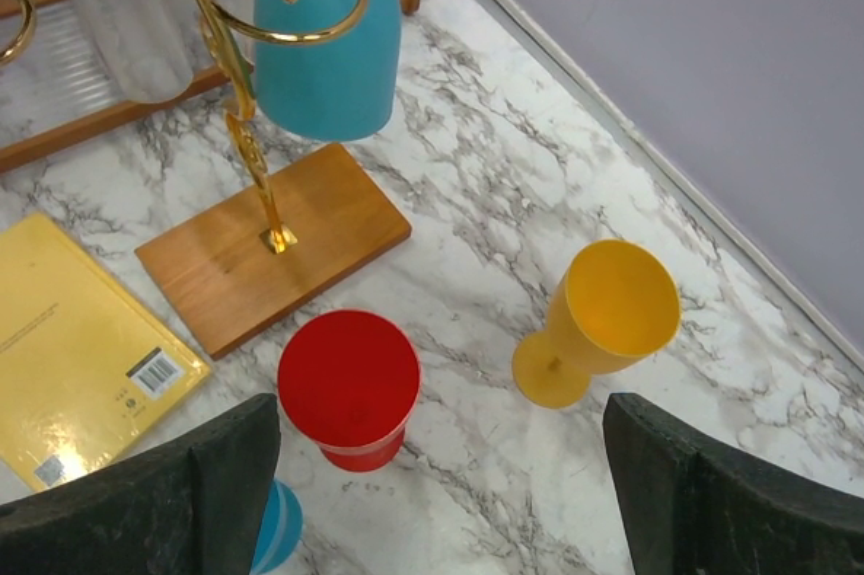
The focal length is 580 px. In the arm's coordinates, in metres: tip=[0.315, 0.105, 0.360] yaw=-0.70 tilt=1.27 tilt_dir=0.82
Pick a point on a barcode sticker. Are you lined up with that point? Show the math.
Barcode sticker: at (156, 373)
Spot straight below the gripper: (386, 514)
Gap right in the picture ≈ -0.190 m
Gap up in the picture ≈ 0.107 m
Picture right, in the arm's axes = (cos(yaw), sin(yaw)) = (cos(-0.70), sin(-0.70)) = (0.765, -0.644)
Picture up, in the arm's axes = (-sin(yaw), cos(yaw)) = (0.644, 0.765)
Move = gap right * picture right + gap up * picture up = -0.190 * (0.765, -0.644) + 0.107 * (0.644, 0.765) = (-0.076, 0.204) m
Goal = tip + move = (0.315, 0.105) + (-0.076, 0.204) = (0.239, 0.309) m
Length of the move = sqrt((-0.076)^2 + 0.204^2) = 0.218 m
Lined up (within 0.02 m)? 0.218 >= 0.02, so no
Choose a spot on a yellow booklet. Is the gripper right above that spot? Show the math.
Yellow booklet: at (92, 370)
Spot straight below the gripper: (386, 514)
Gap right in the picture ≈ -0.238 m
Gap up in the picture ≈ 0.108 m
Picture right, in the arm's axes = (cos(yaw), sin(yaw)) = (cos(-0.70), sin(-0.70)) = (0.765, -0.644)
Picture up, in the arm's axes = (-sin(yaw), cos(yaw)) = (0.644, 0.765)
Move = gap right * picture right + gap up * picture up = -0.238 * (0.765, -0.644) + 0.108 * (0.644, 0.765) = (-0.113, 0.236) m
Goal = tip + move = (0.315, 0.105) + (-0.113, 0.236) = (0.202, 0.341) m
Length of the move = sqrt((-0.113)^2 + 0.236^2) = 0.262 m
Lined up (within 0.02 m)? 0.262 >= 0.02, so no
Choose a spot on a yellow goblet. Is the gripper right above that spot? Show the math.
Yellow goblet: at (614, 315)
Spot straight below the gripper: (386, 514)
Gap right in the picture ≈ 0.160 m
Gap up in the picture ≈ 0.134 m
Picture right, in the arm's axes = (cos(yaw), sin(yaw)) = (cos(-0.70), sin(-0.70)) = (0.765, -0.644)
Picture up, in the arm's axes = (-sin(yaw), cos(yaw)) = (0.644, 0.765)
Move = gap right * picture right + gap up * picture up = 0.160 * (0.765, -0.644) + 0.134 * (0.644, 0.765) = (0.209, -0.001) m
Goal = tip + move = (0.315, 0.105) + (0.209, -0.001) = (0.524, 0.104) m
Length of the move = sqrt(0.209^2 + (-0.001)^2) = 0.209 m
Lined up (within 0.02 m)? 0.209 >= 0.02, so no
